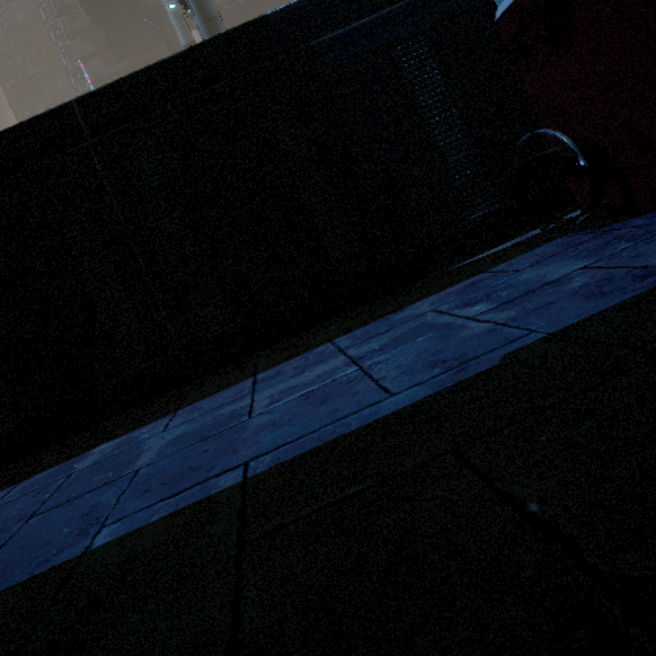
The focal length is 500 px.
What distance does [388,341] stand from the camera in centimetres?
201

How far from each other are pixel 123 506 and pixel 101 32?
57262 millimetres

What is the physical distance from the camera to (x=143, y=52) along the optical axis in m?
50.2

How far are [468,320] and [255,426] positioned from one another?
2.64 feet

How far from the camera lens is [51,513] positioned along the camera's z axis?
5.34 ft

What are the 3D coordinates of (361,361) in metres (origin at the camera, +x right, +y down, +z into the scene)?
(0.11, 0.12, 1.87)

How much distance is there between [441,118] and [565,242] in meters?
1.20

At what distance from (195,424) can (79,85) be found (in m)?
69.6

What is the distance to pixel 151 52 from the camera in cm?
5188

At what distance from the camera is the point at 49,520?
1568mm

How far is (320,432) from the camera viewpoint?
1331 millimetres

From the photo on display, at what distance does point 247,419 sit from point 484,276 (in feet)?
4.45

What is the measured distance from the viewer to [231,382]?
2602 millimetres

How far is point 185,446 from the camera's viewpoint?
1745 mm

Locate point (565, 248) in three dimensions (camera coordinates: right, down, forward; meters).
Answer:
(1.01, -0.35, 2.30)

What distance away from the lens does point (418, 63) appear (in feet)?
10.1

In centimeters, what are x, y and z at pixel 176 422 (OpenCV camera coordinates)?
(-67, 41, 219)

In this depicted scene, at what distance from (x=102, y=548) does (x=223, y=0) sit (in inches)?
2222
